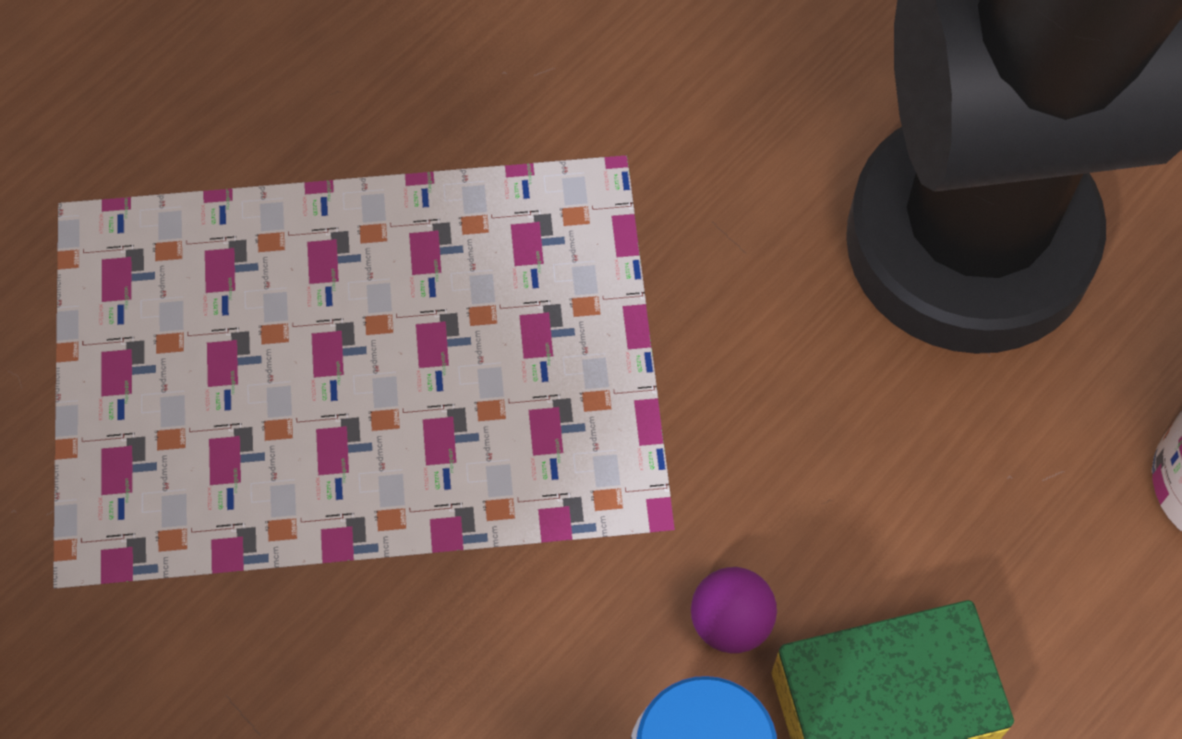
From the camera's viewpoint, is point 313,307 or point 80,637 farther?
point 313,307

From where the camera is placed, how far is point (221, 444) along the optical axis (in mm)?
951

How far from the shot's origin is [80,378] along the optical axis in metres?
0.96

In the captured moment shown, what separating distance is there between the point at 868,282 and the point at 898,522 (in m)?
0.12

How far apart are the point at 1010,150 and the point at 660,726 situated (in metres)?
0.28

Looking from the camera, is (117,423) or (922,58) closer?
(922,58)

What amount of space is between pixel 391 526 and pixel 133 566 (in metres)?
0.12

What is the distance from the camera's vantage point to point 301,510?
0.94 m

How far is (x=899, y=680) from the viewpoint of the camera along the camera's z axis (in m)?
0.86

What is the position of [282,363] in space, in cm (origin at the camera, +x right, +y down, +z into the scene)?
(-15.5, -0.3, 97.0)

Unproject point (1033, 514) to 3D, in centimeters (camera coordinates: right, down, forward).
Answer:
(21.5, 7.1, 94.0)

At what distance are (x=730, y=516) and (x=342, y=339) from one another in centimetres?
21.5

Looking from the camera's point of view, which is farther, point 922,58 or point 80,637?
point 80,637

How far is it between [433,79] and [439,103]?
1.5 cm

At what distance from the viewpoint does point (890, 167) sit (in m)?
0.98

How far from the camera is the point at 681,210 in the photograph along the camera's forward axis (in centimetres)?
100.8

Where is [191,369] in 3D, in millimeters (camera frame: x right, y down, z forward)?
(-199, 0, 968)

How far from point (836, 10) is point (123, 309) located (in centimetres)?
41.4

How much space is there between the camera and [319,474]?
3.101 ft

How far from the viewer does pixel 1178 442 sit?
35.48 inches

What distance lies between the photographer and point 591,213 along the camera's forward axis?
1.01m

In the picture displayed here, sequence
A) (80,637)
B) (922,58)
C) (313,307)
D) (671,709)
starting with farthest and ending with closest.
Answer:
1. (313,307)
2. (80,637)
3. (922,58)
4. (671,709)

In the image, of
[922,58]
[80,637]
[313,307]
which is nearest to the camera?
[922,58]
